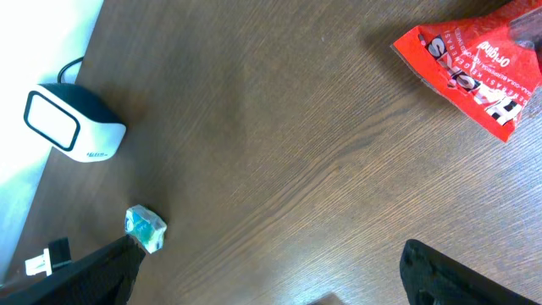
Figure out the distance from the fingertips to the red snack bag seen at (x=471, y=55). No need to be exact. 22 cm
